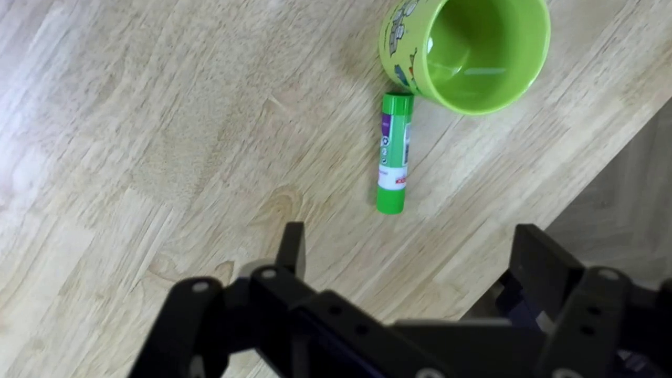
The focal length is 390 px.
The width across the glue stick at pixel (394, 153) works out to 1.0 in.
Measured end to end, the glue stick at pixel (394, 153) is approximately 4.2 in.
The distance from the camera to the glue stick at pixel (394, 153) is 13.0 in.
